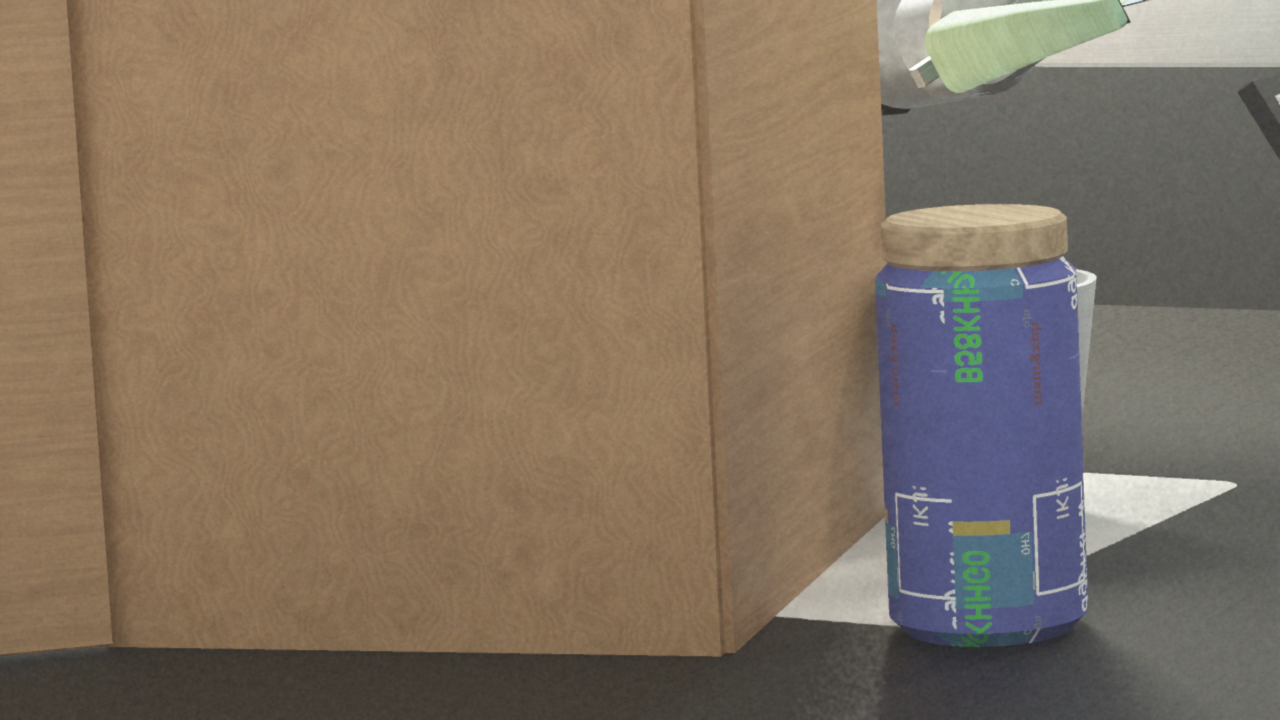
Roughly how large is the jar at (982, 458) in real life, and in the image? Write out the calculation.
Physical span ≈ 15.2 cm
Endpoints: (973, 205), (989, 646)
Apparent span = √((989 - 973)² + (646 - 205)²) = 441 px
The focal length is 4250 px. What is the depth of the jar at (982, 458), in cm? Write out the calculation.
Distance = focal length × physical span / apparent span = 4250 × 15.2 / 441 = 146.5 cm
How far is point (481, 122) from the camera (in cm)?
145.1
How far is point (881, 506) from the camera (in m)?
1.679
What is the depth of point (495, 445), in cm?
146.9
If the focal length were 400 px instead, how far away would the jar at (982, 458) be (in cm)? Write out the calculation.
Distance = focal length × physical span / apparent span = 400 × 15.2 / 441 = 13.8 cm
